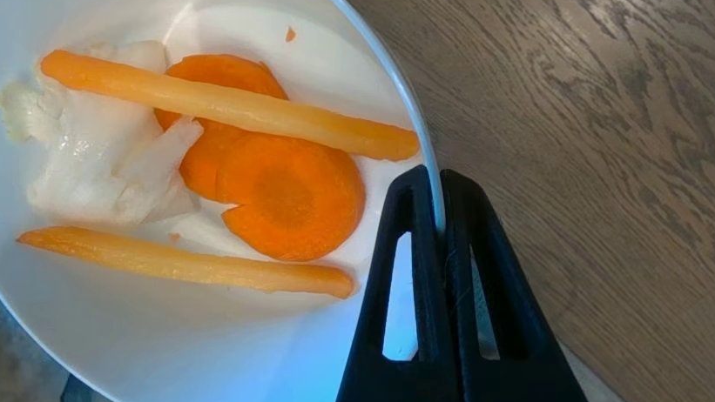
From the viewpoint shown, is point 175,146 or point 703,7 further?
point 703,7

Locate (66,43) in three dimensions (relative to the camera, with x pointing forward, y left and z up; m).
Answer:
(0.139, 0.070, 0.038)

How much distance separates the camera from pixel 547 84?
660 mm

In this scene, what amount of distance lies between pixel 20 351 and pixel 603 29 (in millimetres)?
1013

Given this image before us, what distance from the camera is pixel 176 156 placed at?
0.500ft

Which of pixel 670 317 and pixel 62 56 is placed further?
pixel 670 317

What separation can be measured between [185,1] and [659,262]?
712mm

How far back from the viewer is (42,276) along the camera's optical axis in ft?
0.50

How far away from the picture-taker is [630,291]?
2.342 feet

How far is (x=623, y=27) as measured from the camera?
2.043 ft

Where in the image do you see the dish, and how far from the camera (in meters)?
(118, 343), 0.156 meters

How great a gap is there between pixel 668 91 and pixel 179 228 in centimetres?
63.8

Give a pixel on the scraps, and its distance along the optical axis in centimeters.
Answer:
(215, 168), 15.5 centimeters

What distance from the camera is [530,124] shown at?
67.8 cm

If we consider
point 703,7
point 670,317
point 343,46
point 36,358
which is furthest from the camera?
point 36,358

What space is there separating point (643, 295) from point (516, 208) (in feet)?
0.67

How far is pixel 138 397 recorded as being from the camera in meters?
0.15

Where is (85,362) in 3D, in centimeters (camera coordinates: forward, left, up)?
(14.9, 7.0, -4.2)

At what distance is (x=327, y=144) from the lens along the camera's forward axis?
0.14 meters
